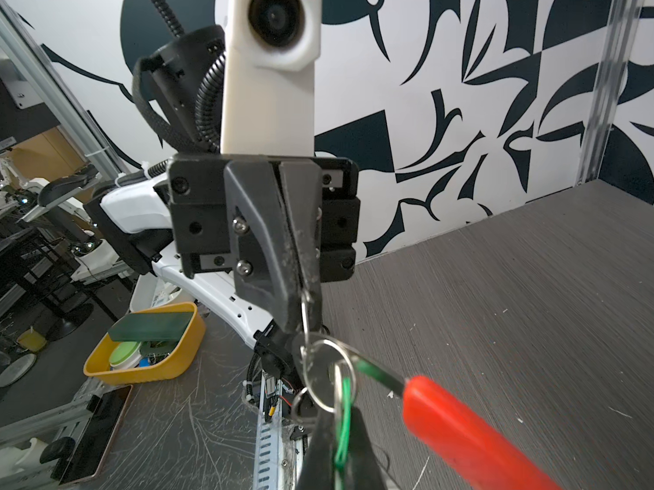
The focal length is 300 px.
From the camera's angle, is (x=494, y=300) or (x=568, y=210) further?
(x=568, y=210)

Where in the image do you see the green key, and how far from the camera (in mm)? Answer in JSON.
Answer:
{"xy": [343, 427], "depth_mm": 77}

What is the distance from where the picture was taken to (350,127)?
62.8 centimetres

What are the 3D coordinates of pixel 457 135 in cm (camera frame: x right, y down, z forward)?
(29.5, -23.1, 65.9)

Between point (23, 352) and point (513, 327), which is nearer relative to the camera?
point (513, 327)

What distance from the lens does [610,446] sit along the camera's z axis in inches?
13.20

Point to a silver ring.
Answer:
(328, 375)

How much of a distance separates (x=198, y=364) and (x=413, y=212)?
0.599 meters

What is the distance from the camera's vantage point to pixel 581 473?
1.072ft

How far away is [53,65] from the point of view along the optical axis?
0.524 metres

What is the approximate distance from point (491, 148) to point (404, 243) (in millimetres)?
296

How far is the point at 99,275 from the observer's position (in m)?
1.104

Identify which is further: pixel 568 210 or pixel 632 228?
pixel 568 210

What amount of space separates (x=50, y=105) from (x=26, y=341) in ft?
8.842

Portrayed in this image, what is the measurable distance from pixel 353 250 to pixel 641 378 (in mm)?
480

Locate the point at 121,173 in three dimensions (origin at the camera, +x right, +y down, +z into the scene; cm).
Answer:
(-41.0, -13.4, 61.4)

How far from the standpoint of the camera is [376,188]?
0.708 m

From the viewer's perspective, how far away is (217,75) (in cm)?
19.0

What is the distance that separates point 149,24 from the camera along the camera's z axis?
506mm
